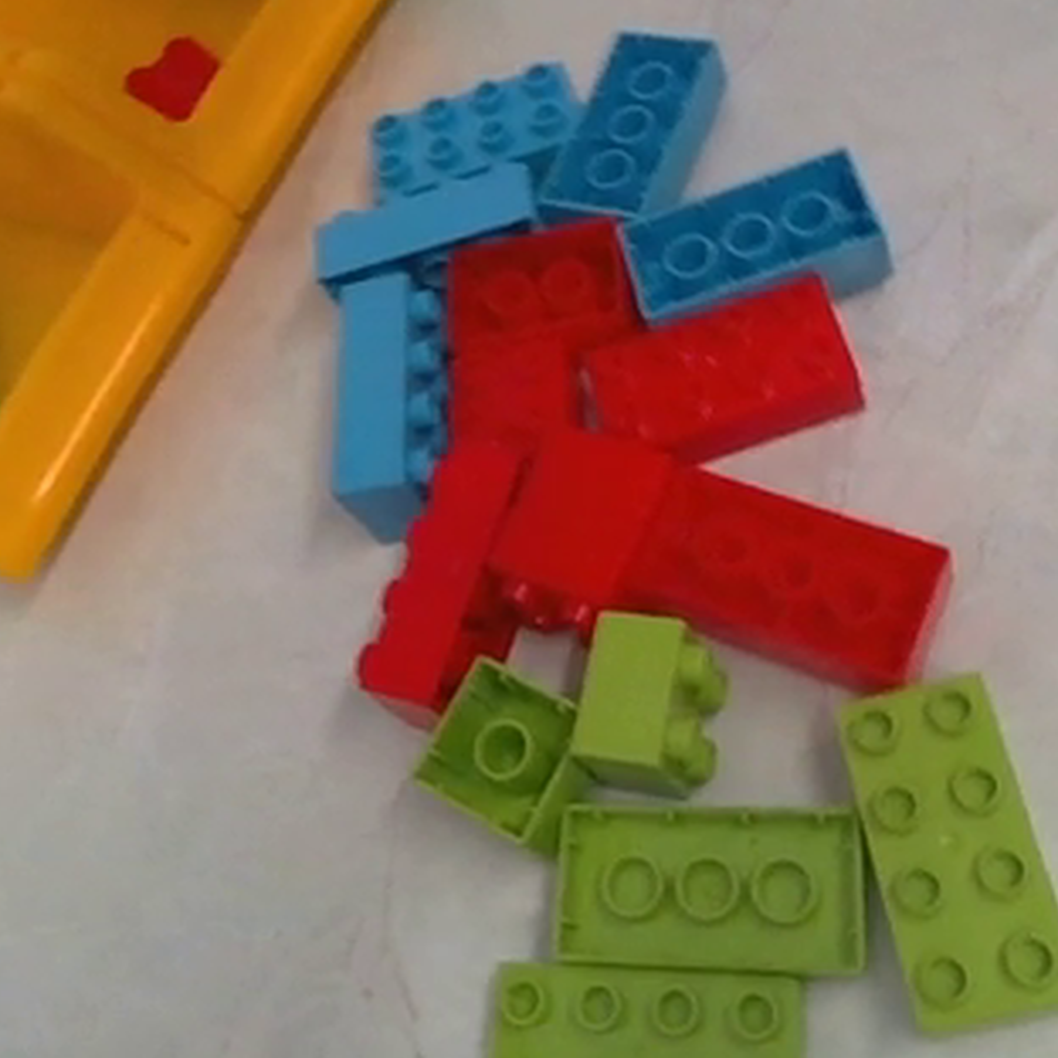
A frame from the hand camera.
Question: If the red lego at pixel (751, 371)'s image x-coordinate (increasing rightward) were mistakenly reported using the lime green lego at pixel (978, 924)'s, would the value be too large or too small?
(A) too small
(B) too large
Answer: B

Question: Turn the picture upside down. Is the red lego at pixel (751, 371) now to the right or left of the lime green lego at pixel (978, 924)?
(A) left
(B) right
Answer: B

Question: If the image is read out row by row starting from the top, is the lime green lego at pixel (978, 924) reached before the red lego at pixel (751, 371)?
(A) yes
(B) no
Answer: B

